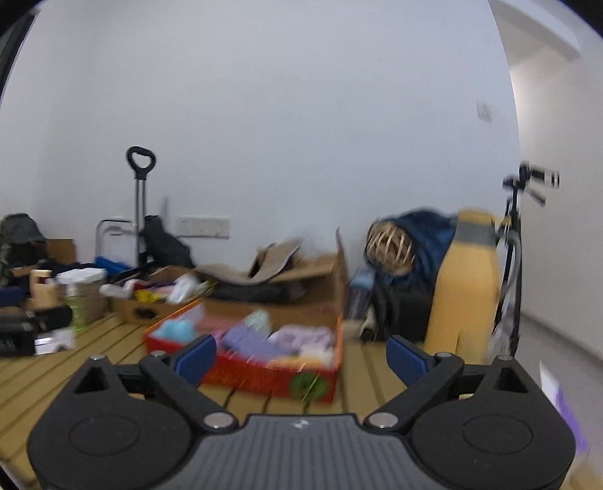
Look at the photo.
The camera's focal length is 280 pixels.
Query: From where this photo was taken, how far away is the point at (363,285)?
Result: Somewhere near 0.767 m.
Query: Estimate depth: the point at (305,399).
Result: Maybe 0.383 m.
Query: Please estimate how far the point at (270,443) lies from the point at (350,327).
Result: Estimated: 0.620 m.
Query: What is the depth value of the point at (350,327)?
Result: Around 0.650 m.
Query: Could you estimate how far the point at (270,443) is from the camera?
Result: I'd estimate 0.049 m.
Query: How far away from the viewer does the point at (337,431) sit?
Result: Approximately 0.053 m.
